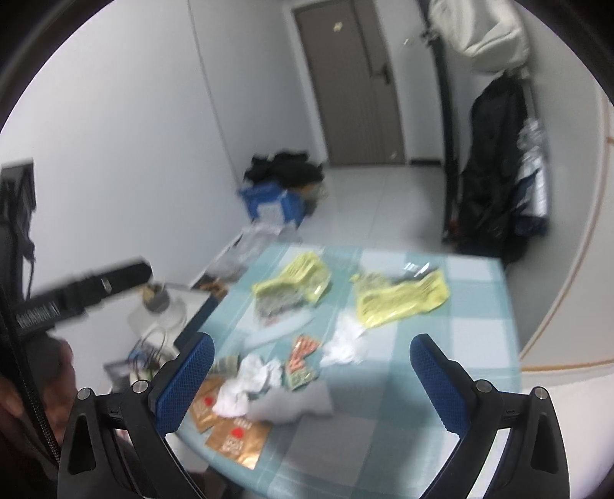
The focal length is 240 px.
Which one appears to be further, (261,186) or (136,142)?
(261,186)

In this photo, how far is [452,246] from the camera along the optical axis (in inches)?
39.76

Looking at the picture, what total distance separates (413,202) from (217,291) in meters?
1.315

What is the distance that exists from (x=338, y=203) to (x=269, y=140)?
0.709m

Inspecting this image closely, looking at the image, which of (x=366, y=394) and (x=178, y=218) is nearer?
(x=366, y=394)

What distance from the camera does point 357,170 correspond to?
7.296 feet

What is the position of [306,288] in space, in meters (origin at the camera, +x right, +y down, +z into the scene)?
(-0.009, 0.031, 0.341)

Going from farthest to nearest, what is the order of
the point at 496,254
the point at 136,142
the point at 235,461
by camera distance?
the point at 136,142, the point at 496,254, the point at 235,461

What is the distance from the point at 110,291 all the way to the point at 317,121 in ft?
8.414

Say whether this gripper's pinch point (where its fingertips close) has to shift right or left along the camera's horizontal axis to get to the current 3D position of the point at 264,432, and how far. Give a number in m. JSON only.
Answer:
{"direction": "left", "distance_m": 0.053}

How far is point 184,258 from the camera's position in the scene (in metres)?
1.022

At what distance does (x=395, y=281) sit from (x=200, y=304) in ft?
2.556

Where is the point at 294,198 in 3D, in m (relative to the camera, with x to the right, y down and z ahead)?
(-0.112, -0.416, 1.405)

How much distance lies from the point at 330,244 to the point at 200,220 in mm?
694

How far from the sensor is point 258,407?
20.9 centimetres

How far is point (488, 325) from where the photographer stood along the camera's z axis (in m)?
0.232

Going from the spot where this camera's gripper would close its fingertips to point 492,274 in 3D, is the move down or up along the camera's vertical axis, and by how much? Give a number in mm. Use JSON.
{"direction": "up", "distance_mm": 25}

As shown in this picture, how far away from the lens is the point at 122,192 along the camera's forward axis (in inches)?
27.01

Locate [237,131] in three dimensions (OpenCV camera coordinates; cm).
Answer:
(-47.1, -83.8, 124.7)

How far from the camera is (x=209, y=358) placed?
0.096 meters

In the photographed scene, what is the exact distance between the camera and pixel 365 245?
1.174 metres

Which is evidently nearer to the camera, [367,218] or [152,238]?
[152,238]

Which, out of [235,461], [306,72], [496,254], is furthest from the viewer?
[306,72]

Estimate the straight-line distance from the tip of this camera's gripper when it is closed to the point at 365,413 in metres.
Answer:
0.142

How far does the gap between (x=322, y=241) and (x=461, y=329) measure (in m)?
1.082

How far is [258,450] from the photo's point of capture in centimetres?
18.5

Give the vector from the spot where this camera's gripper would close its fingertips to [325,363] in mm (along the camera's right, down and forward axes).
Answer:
(12, 73, 124)
